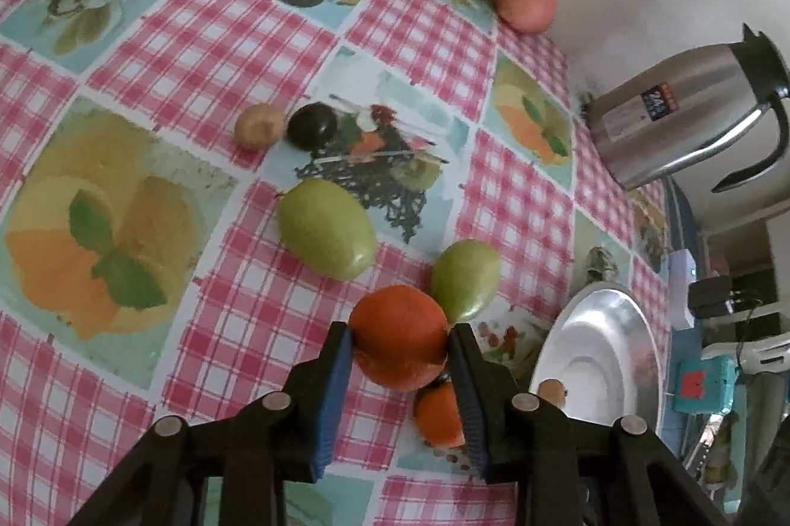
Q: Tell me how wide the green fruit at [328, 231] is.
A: 5.0 cm
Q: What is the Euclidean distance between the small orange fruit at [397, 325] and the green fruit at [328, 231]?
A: 6.0 cm
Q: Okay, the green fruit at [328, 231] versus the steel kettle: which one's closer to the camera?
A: the green fruit
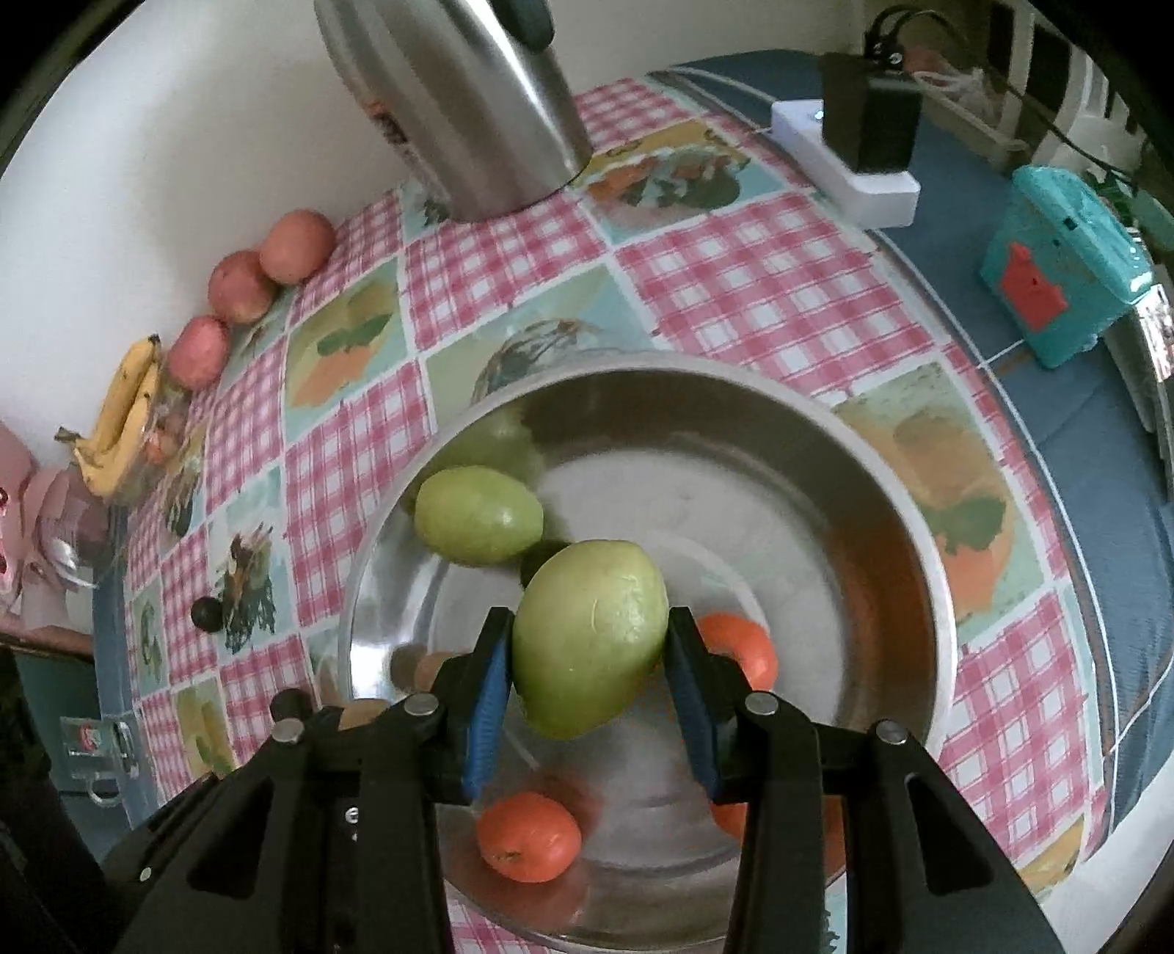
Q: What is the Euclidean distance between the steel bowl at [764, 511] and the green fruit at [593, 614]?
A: 9.4 cm
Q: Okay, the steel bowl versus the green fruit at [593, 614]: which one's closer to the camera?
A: the green fruit
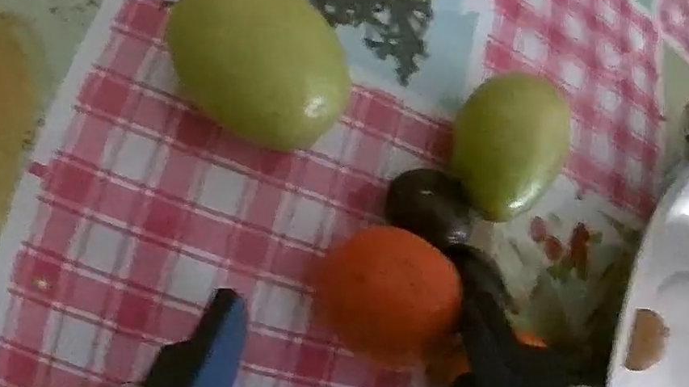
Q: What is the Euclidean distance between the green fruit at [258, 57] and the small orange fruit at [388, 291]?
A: 6.3 cm
